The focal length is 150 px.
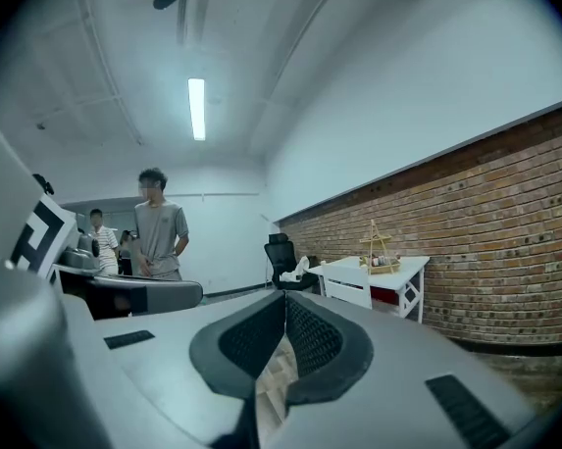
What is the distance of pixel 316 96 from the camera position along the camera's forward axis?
4.924ft

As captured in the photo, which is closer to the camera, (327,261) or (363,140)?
(363,140)

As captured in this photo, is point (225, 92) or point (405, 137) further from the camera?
point (225, 92)

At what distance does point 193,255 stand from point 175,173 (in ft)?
5.689

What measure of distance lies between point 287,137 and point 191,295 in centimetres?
251.4

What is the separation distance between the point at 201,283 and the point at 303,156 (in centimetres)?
286.1

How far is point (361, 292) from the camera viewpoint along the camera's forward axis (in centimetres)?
68.7

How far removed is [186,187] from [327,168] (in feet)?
8.882

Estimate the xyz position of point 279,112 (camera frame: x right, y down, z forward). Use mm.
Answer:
(-47, -1853, 2105)

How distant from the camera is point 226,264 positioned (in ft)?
9.315

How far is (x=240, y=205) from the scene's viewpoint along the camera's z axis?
122.84 inches

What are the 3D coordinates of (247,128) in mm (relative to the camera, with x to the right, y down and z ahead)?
(-637, -1786, 2471)

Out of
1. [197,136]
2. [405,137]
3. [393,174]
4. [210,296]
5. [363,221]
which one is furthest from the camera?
[210,296]

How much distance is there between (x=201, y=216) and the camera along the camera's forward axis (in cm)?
279.3

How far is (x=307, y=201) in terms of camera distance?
1.959m

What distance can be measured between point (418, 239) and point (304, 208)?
4.640 ft

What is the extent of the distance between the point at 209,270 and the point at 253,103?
9.907 feet

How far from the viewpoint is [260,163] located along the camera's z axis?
11.173 ft

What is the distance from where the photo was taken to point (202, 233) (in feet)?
9.035

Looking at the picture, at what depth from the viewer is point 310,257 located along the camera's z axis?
83.01 inches

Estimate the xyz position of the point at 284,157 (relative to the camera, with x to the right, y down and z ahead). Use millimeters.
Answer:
(63, -1164, 2438)

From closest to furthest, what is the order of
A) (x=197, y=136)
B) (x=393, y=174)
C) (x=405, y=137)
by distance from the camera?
(x=405, y=137), (x=393, y=174), (x=197, y=136)

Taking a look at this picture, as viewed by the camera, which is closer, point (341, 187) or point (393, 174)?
point (393, 174)
